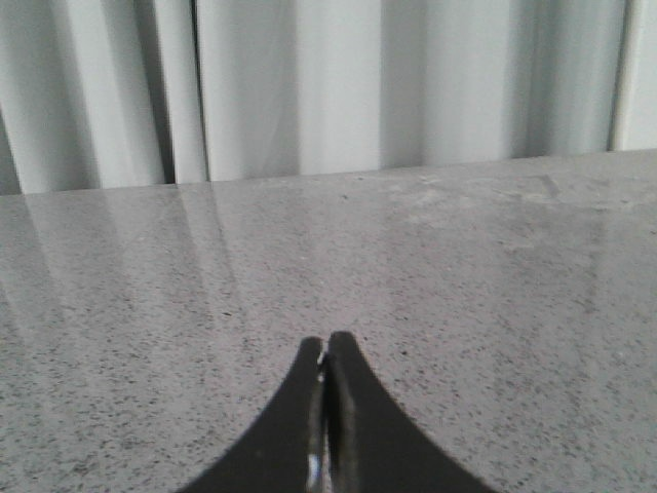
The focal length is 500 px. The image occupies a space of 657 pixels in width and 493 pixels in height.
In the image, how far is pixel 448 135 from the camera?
2.199ft

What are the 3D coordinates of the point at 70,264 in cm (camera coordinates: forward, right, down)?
(44.8, -22.4, 2.6)

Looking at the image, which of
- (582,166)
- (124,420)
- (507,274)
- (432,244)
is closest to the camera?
(124,420)

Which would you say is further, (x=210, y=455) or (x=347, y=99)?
(x=347, y=99)

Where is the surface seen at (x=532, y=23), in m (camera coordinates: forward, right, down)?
(0.616, 0.250, -0.255)

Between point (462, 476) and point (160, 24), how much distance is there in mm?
652

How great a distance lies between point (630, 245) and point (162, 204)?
47.4cm

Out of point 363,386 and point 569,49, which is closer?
point 363,386

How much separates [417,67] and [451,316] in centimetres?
41.8

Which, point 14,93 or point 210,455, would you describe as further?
point 14,93

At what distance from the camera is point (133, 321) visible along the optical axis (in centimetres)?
34.5

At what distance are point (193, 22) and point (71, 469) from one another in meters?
0.54

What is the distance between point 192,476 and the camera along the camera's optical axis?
219mm

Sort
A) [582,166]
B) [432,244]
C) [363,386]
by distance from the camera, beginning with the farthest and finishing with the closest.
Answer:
1. [582,166]
2. [432,244]
3. [363,386]

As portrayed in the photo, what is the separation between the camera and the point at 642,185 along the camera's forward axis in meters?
0.53

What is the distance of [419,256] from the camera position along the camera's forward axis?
407mm

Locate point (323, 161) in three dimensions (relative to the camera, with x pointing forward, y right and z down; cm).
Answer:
(68.5, -0.2, -9.9)

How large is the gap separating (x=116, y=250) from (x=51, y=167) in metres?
0.31

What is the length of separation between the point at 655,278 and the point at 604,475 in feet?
0.63

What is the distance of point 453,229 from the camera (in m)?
0.46

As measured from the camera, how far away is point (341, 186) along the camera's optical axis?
61.3 cm

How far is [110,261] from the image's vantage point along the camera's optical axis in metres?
0.45

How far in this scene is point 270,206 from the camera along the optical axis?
0.56 meters
